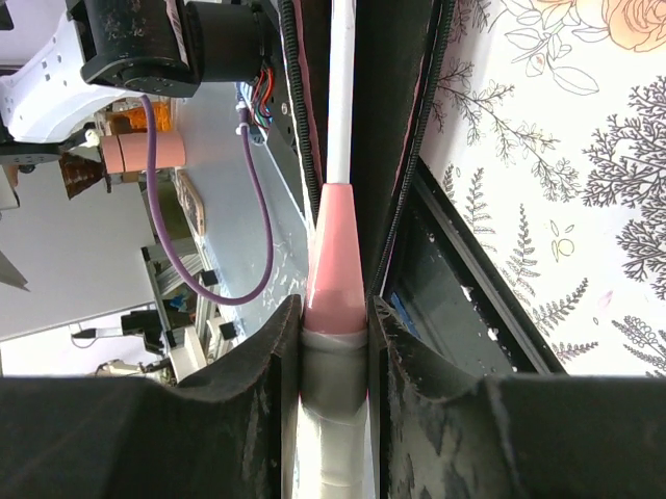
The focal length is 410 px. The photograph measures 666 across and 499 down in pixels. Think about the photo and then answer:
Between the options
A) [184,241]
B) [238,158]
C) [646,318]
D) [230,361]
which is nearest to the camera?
[230,361]

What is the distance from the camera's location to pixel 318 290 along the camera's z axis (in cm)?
12.2

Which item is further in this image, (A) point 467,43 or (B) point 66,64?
(B) point 66,64

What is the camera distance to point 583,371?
0.18m

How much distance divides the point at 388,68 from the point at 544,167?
8.5cm

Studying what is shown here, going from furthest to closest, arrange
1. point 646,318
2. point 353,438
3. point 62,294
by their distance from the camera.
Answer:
point 62,294 > point 646,318 > point 353,438

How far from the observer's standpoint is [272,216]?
45.1cm

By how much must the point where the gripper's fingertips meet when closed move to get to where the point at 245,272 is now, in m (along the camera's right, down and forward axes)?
(-0.130, 0.008, 0.434)

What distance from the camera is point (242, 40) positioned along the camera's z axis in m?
0.34

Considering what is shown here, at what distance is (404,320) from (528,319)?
9.5 cm

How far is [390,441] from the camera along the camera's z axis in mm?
77

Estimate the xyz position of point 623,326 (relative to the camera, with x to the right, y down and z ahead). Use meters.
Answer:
(0.116, 0.030, 0.163)

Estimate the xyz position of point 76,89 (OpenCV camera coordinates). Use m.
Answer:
(-0.221, -0.139, 0.342)

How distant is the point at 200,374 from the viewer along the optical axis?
0.259 feet

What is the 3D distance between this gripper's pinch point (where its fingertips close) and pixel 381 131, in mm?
97

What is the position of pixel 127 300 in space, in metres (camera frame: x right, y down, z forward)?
(-1.070, 0.240, 2.067)

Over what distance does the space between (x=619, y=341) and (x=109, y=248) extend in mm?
2389

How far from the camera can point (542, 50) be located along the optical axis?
0.17 metres

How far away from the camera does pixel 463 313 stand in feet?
0.78

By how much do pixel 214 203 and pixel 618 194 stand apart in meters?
0.58

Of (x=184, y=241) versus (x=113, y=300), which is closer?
(x=113, y=300)

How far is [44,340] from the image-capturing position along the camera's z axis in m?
2.34

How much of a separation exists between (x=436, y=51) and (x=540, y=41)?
0.04 m

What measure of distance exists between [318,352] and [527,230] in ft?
0.41

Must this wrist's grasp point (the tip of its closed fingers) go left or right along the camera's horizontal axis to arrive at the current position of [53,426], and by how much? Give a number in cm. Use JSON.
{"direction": "left", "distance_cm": 2.0}

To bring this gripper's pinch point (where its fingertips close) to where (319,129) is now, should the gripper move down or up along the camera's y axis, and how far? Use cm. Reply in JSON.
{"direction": "up", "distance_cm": 7.4}

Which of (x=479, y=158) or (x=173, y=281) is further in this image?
(x=173, y=281)
